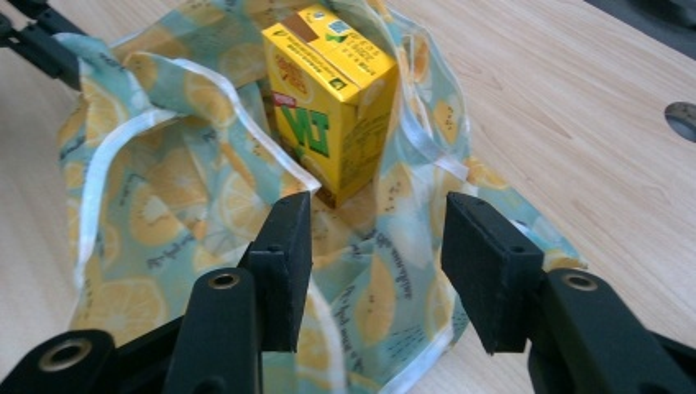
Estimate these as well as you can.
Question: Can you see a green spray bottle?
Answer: nope

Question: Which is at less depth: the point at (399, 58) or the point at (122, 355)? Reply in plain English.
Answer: Weighing the point at (399, 58) against the point at (122, 355) for camera distance, the nearer is the point at (122, 355).

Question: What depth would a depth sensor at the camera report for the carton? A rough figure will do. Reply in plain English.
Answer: Along the camera's viewing axis, the carton is 17 cm out.

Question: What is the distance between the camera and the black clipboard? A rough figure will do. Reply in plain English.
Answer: I don't see a black clipboard.

